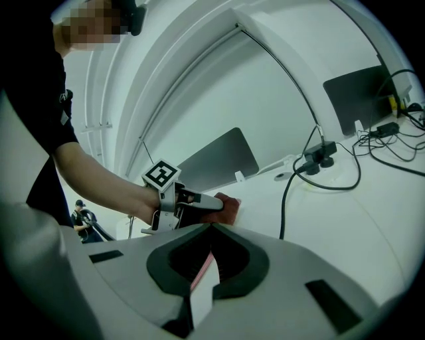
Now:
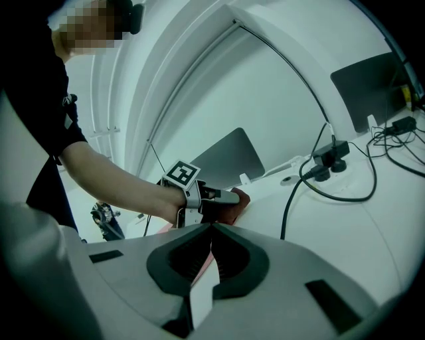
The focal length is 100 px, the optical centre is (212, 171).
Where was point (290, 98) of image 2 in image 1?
[283, 102]
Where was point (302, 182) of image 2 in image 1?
[296, 176]
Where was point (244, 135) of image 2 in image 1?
[240, 135]
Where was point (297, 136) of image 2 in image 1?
[289, 137]
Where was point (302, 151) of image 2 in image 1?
[294, 150]
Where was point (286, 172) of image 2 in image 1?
[279, 169]
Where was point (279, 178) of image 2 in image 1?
[273, 174]
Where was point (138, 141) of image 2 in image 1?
[130, 139]
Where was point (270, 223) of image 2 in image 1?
[268, 213]
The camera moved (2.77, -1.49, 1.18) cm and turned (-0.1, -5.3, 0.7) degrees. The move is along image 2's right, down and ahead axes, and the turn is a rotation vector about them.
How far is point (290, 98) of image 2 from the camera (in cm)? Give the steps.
Same point in image 1: (283, 102)
Lens distortion: too large to triangulate
Depth by eye: about 41.4 cm
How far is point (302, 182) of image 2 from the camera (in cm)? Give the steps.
Same point in image 1: (296, 176)
Lens distortion: too large to triangulate
Depth by eye: about 22.5 cm
